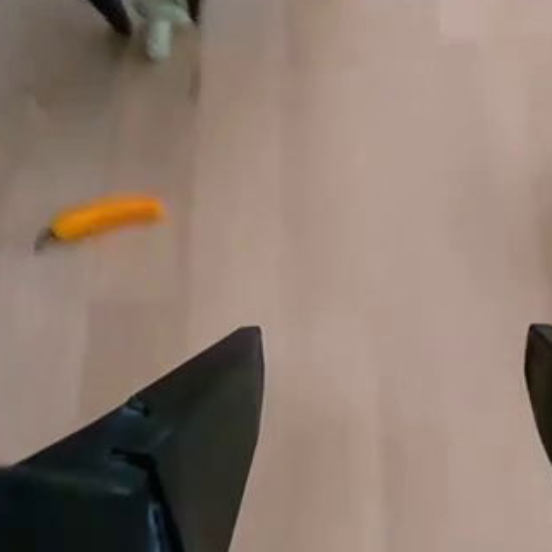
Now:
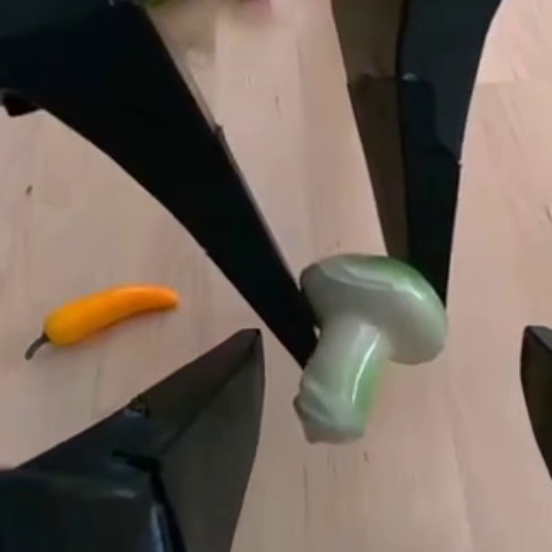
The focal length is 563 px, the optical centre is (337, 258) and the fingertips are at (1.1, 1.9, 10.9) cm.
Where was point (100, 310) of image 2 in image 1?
[98, 218]
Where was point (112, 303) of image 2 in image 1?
[109, 214]
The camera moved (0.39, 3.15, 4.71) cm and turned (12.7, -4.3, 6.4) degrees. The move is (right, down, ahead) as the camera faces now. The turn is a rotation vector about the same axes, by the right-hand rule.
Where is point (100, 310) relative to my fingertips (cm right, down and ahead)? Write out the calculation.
Same point in image 1: (98, 218)
Lens distortion: small
Corrected for the turn = (98, 218) rotated by (-12.7, 4.3, -6.4) degrees = (148, 367)
Parallax in y = 367 − 310 = 57 px
Pixels from centre = 367 − 258 = 109 px
Depth = (focal length × move down − pixels from centre × move ahead) / parallax = (563 × 3.15 − 109 × 4.71) / 57 = (1773.45 − 513.39) / 57 = 1260.06 / 57 = 22.1 cm
Right of the camera = (x − centre x) × depth / focal length = (100 − 337) × 22.1 / 563 = -9.3 cm
Down from the camera = (y − centre y) × depth / focal length = (310 − 258) × 22.1 / 563 = 2.0 cm
Offset = (right, down, depth) − fingertips = (-9.3, 2.0, 22.1) − (1.1, 1.9, 10.9) = (-10.4, 0.1, 11.2) cm
If I closed now, would that point be between the fingertips? no
